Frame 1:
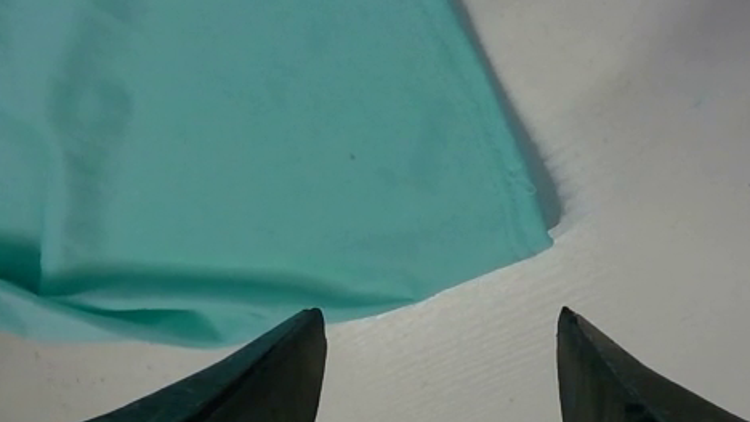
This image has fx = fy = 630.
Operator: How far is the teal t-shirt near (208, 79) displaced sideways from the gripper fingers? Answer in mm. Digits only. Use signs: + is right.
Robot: -101
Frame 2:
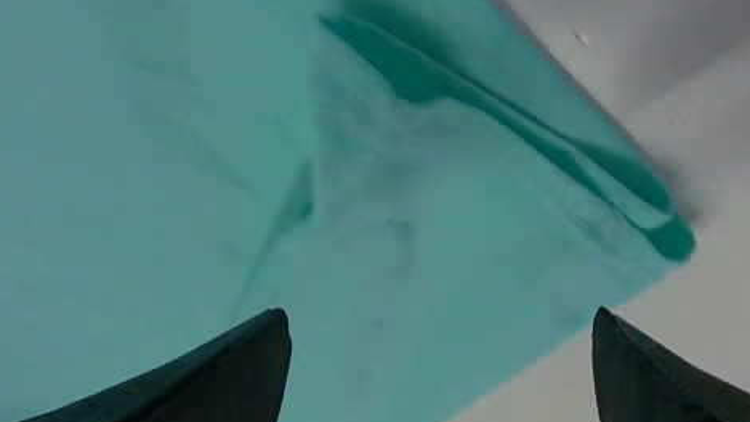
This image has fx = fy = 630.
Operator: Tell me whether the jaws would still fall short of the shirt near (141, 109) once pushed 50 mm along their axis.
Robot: Yes.
